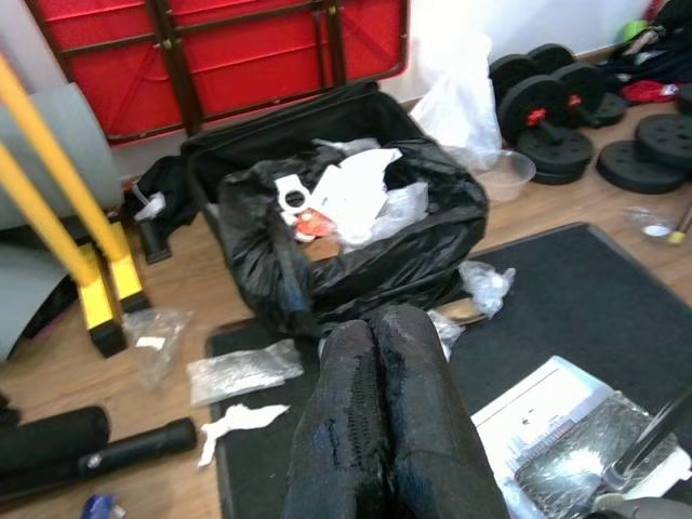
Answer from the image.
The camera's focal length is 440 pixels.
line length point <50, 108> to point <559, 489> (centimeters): 112.9
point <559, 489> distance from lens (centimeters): 62.2
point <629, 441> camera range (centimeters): 65.1
